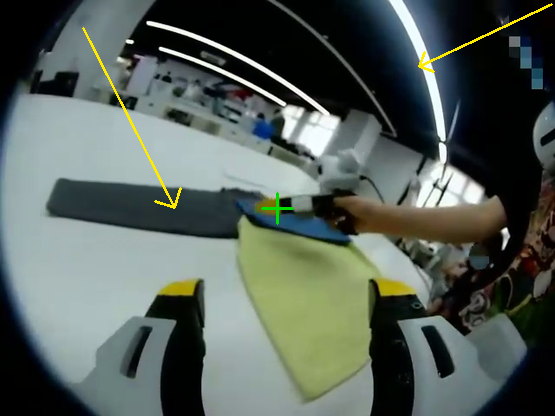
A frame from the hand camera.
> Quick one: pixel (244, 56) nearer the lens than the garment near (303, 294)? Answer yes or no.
no
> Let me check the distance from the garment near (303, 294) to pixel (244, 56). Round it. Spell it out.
five hundred twenty-four centimetres
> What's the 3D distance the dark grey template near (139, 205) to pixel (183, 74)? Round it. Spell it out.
six hundred fifty-one centimetres
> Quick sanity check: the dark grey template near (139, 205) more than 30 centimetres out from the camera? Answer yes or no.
no
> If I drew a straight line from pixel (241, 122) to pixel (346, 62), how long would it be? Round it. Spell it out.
two hundred ten centimetres
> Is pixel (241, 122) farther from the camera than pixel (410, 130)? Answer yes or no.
no
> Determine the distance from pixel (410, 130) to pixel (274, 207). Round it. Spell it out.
four hundred eighty-three centimetres
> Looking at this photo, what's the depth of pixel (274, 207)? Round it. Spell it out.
twenty-six centimetres
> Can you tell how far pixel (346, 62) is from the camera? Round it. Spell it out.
two hundred thirty centimetres
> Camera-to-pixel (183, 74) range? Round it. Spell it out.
four hundred fifteen centimetres
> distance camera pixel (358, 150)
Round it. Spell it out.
four hundred eleven centimetres
